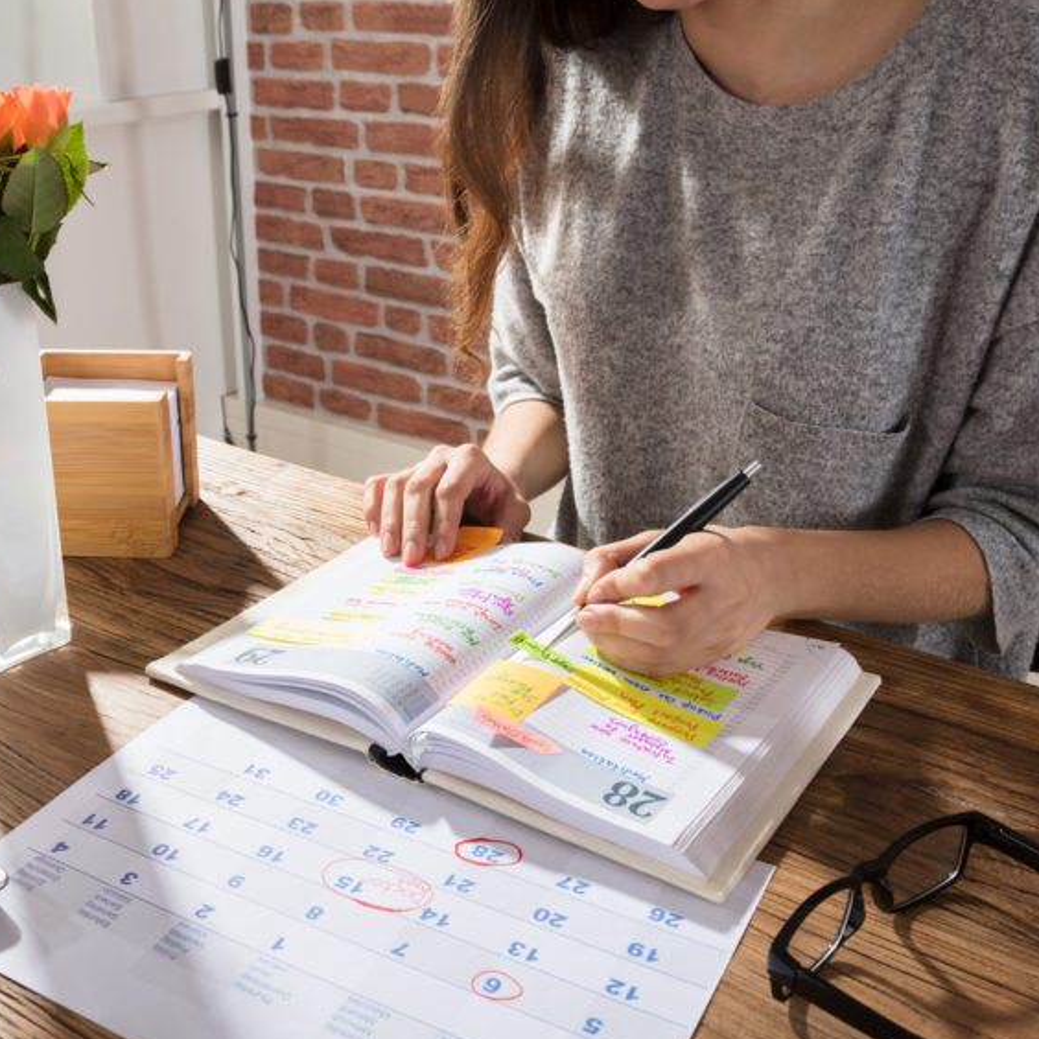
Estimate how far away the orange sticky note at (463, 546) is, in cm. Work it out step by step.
Endpoints: (428, 562), (503, 537)
True size ~ 6.2 cm
Size in pixels = sqrt((503 - 428)**2 + (562 - 537)**2) = 79 px
Focal length ~ 1160 px
Distance = focal length * true size / size in pixels = 1160 * 6.2 / 79 = 91.0 cm
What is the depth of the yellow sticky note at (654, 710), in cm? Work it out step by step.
Endpoints: (571, 672), (714, 739)
True size ~ 9.3 cm
Size in pixels = sqrt((714 - 571)**2 + (739 - 672)**2) = 158 px
Distance = focal length * true size / size in pixels = 1160 * 9.3 / 158 = 68.3 cm
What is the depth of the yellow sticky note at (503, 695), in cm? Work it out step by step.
Endpoints: (456, 702), (563, 680)
True size ~ 6.5 cm
Size in pixels = sqrt((563 - 456)**2 + (702 - 680)**2) = 109 px
Distance = focal length * true size / size in pixels = 1160 * 6.5 / 109 = 69.2 cm
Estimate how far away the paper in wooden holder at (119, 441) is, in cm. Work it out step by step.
Endpoints: (119, 350), (119, 557)
True size ~ 16.2 cm
Size in pixels = 557 - 350 = 207 px
Distance = focal length * true size / size in pixels = 1160 * 16.2 / 207 = 90.8 cm
